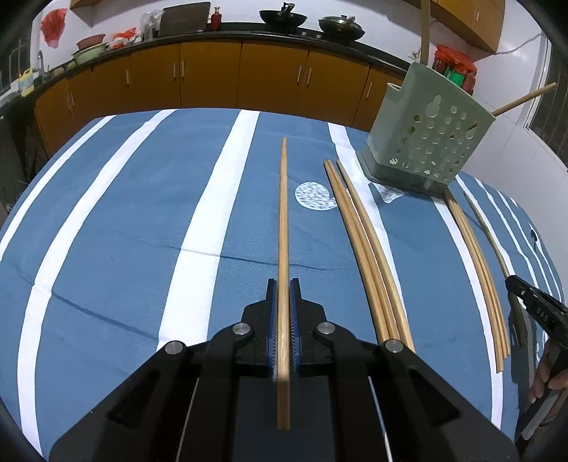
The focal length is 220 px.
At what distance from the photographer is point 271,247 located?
0.498 feet

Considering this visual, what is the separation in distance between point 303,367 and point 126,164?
24.2cm

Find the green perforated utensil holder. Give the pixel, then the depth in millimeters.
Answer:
(422, 139), 181 millimeters

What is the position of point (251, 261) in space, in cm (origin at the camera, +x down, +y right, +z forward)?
(2.0, -2.1, 14.2)

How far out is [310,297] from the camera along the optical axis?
13.3 cm

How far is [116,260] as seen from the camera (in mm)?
121

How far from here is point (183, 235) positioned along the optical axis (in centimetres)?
14.5

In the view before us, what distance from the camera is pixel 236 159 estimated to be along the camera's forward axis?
0.690 feet

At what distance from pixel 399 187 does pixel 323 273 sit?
165mm

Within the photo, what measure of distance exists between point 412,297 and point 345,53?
1347 mm

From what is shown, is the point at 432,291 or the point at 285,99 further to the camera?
the point at 285,99

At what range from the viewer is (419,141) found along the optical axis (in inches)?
7.26

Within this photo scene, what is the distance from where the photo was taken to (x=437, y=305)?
14.0 centimetres

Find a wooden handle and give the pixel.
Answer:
(525,97)

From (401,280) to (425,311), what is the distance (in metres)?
0.03

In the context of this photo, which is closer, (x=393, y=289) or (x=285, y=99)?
(x=393, y=289)

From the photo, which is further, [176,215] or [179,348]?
[176,215]

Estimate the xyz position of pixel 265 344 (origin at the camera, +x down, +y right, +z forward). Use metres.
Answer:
(0.041, -0.007, 0.072)

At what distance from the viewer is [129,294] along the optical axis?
0.359 feet

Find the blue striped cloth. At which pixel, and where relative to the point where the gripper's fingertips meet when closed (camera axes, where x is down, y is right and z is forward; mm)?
(106, 213), offset (-50, -151, 11)
